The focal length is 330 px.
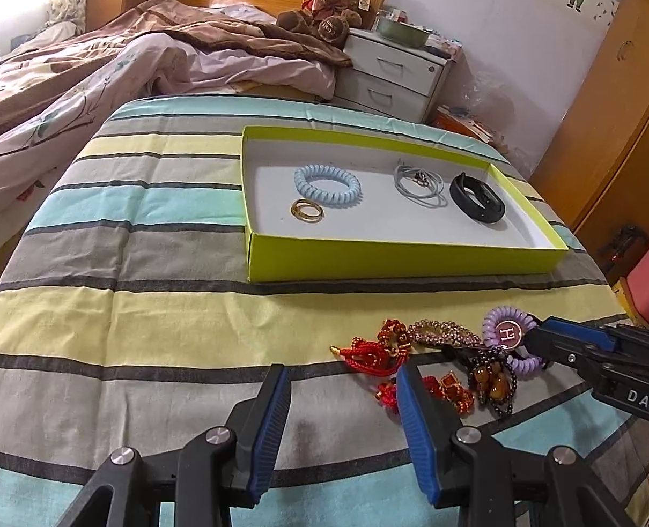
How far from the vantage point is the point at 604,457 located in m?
0.134

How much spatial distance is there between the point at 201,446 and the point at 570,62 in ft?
6.112

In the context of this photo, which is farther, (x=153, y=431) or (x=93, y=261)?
(x=93, y=261)

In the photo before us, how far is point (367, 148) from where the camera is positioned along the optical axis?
304 millimetres

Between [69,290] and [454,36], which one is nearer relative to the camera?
[69,290]

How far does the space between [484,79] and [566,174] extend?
667 millimetres

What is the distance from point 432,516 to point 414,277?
0.494ft

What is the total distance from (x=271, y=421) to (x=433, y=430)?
0.047 meters

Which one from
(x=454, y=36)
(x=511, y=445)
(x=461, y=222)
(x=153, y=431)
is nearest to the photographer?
(x=153, y=431)

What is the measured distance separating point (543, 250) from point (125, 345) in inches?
11.76

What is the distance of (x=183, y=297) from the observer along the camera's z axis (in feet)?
0.542

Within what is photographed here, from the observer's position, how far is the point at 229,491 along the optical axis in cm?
6.2

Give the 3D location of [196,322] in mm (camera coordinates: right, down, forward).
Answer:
(-66, 29, 157)

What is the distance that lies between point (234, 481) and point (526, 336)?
18.7cm

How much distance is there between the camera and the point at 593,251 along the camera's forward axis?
80.1cm

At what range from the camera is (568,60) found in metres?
1.035

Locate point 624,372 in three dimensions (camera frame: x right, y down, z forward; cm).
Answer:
(14.5, 5.0, 10.3)

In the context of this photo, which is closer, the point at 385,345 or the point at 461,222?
the point at 385,345

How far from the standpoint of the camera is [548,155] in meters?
1.277

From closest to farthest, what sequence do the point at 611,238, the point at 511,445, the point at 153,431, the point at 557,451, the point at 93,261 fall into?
the point at 557,451
the point at 153,431
the point at 511,445
the point at 93,261
the point at 611,238

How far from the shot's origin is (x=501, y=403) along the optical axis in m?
0.155

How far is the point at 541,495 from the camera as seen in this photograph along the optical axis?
0.053m

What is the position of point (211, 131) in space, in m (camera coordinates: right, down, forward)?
(-0.119, -0.139, 0.312)
